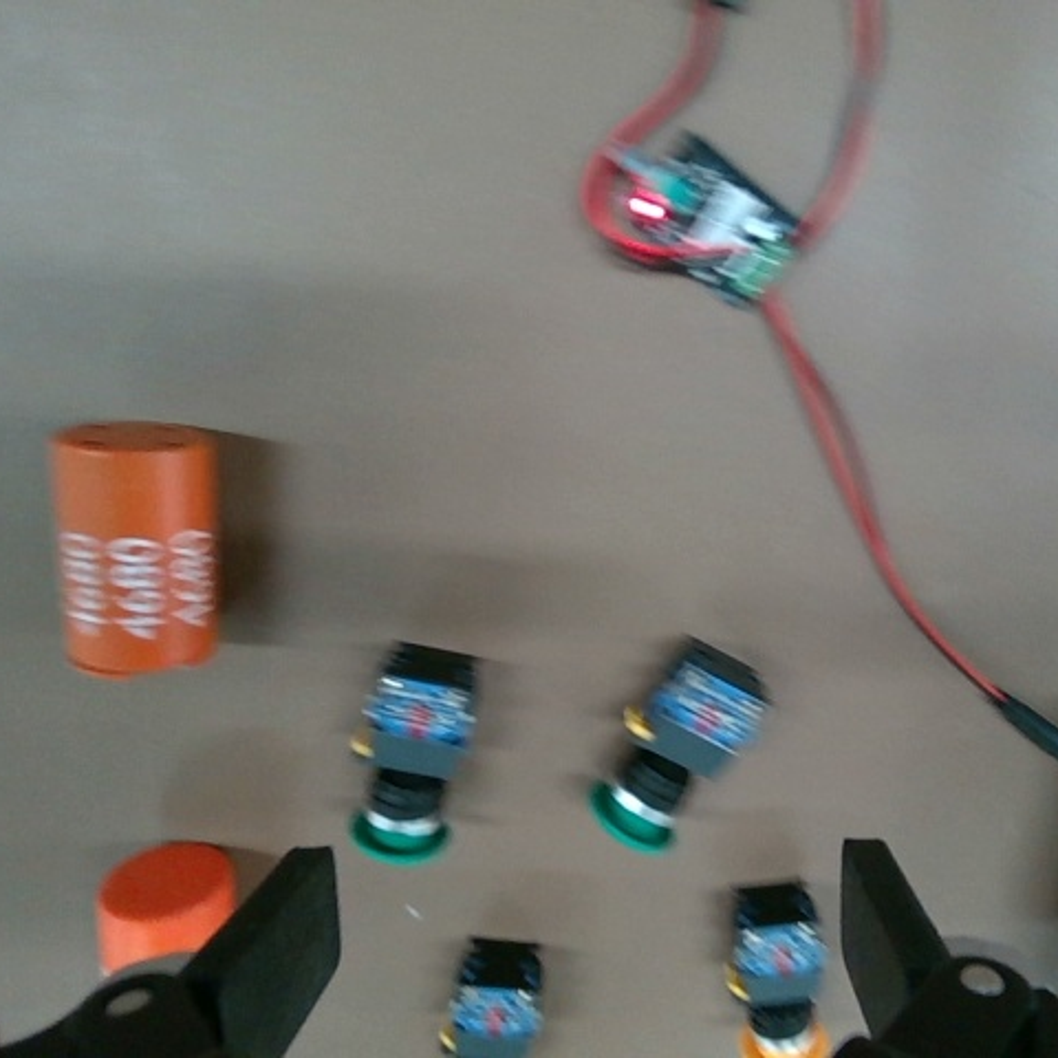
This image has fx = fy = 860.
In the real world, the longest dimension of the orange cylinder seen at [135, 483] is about 8.5 centimeters.
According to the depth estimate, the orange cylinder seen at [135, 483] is 27.0 centimeters from the camera.
